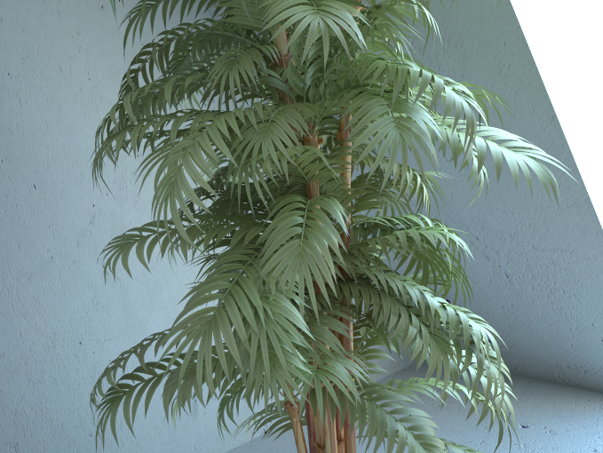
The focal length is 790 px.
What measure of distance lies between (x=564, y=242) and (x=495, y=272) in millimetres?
387

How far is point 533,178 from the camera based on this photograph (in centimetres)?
257

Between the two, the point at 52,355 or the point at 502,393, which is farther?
the point at 52,355

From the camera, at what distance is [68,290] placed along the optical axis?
96.0 inches

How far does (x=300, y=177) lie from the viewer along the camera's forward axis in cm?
159

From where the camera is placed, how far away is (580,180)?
248cm

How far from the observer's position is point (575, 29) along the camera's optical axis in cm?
239

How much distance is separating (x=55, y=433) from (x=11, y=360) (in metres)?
0.29

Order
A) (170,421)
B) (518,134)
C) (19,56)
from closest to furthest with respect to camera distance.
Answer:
(19,56) < (518,134) < (170,421)

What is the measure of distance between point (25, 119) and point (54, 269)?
18.4 inches

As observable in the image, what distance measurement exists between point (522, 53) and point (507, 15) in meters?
0.13

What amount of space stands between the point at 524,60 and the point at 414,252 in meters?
0.78

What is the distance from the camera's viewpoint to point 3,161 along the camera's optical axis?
2.26 metres

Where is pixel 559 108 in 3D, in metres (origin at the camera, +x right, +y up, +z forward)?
(0.75, 0.34, 2.34)

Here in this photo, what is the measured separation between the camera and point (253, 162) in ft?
4.40

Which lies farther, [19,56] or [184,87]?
[19,56]

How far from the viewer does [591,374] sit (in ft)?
10.7

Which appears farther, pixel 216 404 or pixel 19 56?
pixel 216 404

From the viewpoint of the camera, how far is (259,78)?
157cm

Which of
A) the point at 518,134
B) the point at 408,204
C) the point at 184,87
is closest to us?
the point at 184,87

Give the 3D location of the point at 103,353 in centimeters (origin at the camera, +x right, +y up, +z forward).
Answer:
(-64, -41, 254)

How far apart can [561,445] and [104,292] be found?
1.67 meters

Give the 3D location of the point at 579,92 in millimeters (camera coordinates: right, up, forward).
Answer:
(842, 407, 2428)
